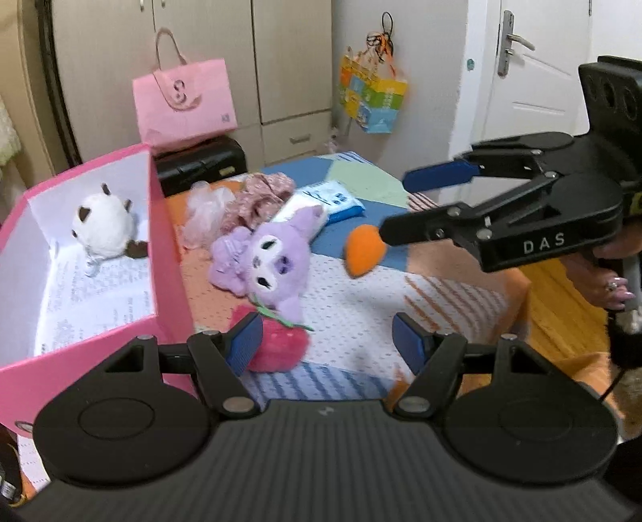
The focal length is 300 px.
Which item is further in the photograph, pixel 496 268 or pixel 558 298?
pixel 558 298

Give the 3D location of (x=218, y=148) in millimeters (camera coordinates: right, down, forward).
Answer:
(-337, -316, 873)

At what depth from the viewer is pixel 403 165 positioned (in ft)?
3.266

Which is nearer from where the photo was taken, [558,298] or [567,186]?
[567,186]

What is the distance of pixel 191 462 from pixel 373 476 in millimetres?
33

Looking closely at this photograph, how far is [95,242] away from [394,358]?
1.102 feet

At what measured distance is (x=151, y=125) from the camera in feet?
2.436

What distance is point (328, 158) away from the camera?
0.511 m

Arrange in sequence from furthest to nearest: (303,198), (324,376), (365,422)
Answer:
(303,198), (324,376), (365,422)

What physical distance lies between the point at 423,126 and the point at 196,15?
836 mm

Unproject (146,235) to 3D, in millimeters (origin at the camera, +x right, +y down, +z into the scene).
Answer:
(-224, -15, 330)

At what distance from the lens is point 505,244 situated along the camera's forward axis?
0.106 metres

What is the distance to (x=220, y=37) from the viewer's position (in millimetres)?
795

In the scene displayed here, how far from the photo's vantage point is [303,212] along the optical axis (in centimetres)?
25.7

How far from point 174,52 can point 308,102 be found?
598 mm

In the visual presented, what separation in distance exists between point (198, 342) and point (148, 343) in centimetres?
1.8

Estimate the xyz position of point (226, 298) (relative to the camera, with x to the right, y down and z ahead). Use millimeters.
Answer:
(-92, 47, 270)

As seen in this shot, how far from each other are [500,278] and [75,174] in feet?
1.709

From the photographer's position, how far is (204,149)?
0.859 metres

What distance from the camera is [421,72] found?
0.750 meters

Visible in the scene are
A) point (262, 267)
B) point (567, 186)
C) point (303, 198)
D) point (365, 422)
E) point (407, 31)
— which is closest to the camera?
point (365, 422)

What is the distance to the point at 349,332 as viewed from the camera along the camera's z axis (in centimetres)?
24.5

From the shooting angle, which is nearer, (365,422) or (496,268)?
(365,422)
